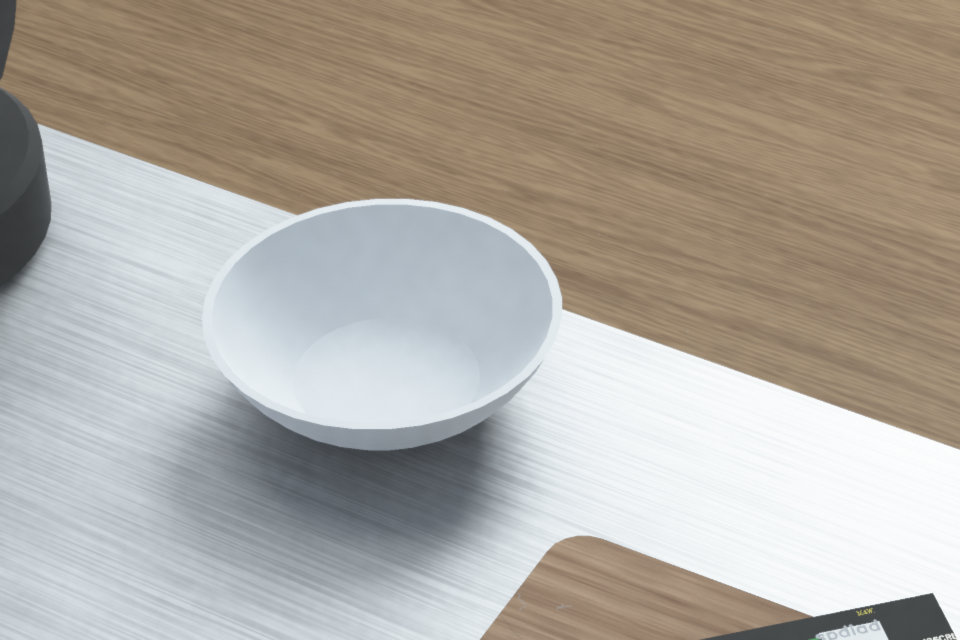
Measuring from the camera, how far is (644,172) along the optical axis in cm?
216.8

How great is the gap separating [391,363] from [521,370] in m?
0.05

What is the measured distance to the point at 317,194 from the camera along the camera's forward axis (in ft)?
7.08

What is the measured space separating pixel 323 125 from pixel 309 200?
0.10 m

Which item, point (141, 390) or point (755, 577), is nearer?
point (755, 577)

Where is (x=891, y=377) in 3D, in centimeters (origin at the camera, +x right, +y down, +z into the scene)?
(28.3, 4.0, 198.2)

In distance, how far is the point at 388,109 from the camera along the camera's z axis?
2238 mm

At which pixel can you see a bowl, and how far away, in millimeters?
(382, 321), 947 millimeters

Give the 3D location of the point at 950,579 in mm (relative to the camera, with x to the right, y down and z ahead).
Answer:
(140, 77, 855)

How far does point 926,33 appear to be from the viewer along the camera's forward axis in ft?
7.54

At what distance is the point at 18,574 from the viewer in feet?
2.84

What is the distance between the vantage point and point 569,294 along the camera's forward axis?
2059 millimetres

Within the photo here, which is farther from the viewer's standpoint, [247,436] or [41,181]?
[41,181]

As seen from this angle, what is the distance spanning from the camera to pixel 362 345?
938mm

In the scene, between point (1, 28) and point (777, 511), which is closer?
point (777, 511)

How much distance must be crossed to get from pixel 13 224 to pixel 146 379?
0.244 feet

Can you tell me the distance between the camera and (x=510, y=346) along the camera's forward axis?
36.35 inches

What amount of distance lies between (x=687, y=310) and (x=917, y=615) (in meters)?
1.26
